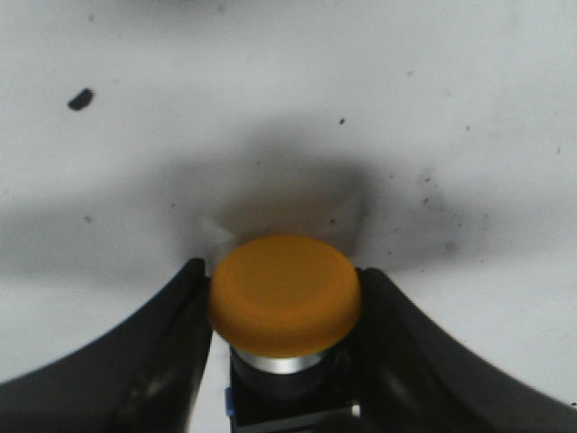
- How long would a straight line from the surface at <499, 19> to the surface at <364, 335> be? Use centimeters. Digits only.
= 8.1
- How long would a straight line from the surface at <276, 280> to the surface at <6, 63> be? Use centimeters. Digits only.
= 7.5
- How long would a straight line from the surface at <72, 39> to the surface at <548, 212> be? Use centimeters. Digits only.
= 13.6
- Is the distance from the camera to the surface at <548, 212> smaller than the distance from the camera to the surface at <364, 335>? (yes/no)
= No.
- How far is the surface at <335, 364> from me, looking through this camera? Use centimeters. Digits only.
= 11.4
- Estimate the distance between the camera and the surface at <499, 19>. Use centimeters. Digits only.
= 10.5
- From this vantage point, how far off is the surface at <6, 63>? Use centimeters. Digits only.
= 9.4
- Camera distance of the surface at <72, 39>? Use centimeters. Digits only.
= 9.4
